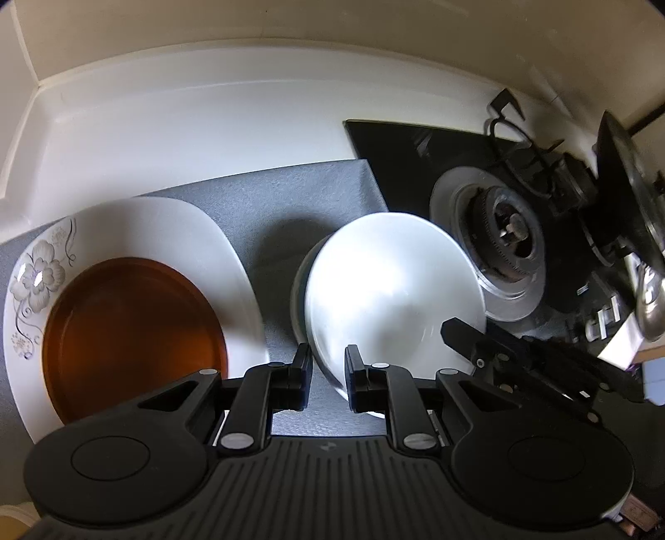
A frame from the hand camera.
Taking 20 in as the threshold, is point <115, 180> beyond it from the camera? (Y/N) N
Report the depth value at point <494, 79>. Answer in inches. 16 in
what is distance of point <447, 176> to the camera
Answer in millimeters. 342 mm
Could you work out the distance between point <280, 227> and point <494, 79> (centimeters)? 46 cm
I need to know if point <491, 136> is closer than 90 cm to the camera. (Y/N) Y
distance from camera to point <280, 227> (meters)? 0.26 m
